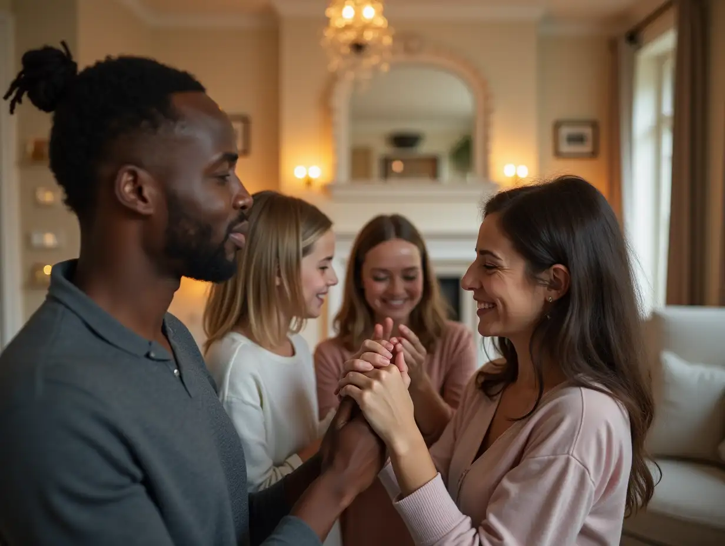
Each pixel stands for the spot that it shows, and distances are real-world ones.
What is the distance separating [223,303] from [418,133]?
4.14 meters

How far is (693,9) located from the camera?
3.80 metres

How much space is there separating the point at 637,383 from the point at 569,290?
0.68ft

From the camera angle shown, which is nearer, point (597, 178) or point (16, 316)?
point (16, 316)

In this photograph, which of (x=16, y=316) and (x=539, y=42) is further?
(x=539, y=42)

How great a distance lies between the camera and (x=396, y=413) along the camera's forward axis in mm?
1020

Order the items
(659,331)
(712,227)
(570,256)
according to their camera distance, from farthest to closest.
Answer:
(712,227)
(659,331)
(570,256)

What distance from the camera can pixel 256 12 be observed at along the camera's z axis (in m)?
5.04

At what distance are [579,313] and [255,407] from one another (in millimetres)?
677

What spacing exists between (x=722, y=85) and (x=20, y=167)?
15.2ft

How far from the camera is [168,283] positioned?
758 millimetres

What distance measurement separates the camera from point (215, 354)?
1.31m

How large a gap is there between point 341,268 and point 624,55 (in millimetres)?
2925

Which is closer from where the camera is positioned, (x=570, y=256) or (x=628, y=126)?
(x=570, y=256)

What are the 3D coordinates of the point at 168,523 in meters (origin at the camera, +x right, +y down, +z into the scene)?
(-0.22, 0.29, 0.68)

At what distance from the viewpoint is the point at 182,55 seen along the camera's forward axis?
17.0ft

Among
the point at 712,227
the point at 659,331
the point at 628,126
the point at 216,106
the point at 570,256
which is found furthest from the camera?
the point at 628,126

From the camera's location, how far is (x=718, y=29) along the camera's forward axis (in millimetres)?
3742

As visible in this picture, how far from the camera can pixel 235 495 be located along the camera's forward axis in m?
0.89

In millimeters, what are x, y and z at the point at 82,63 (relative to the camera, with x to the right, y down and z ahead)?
(-1915, -1429, 4000)

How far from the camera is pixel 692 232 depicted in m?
3.83

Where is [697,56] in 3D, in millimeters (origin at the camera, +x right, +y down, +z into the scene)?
(2150, -1394, 3764)

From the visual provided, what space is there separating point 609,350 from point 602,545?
34cm
